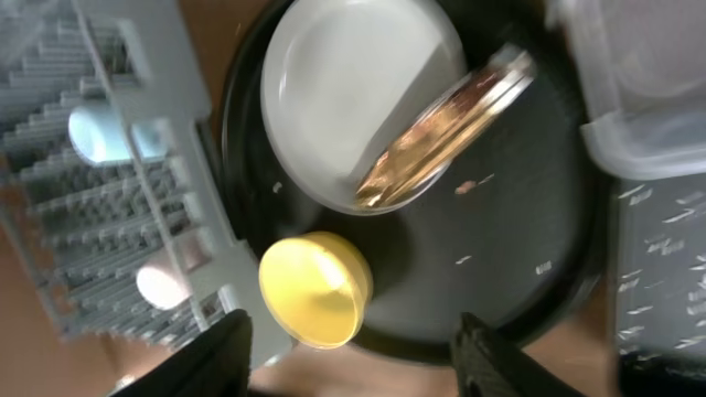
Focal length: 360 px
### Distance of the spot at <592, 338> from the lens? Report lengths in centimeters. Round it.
Approximately 28 cm

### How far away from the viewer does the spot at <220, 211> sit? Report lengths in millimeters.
Approximately 404 mm

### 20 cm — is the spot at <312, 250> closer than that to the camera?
No

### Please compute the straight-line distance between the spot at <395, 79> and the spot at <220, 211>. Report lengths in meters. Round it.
Approximately 0.24 m

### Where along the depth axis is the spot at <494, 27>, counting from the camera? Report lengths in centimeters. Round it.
Approximately 24 cm

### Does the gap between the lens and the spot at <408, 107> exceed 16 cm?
Yes

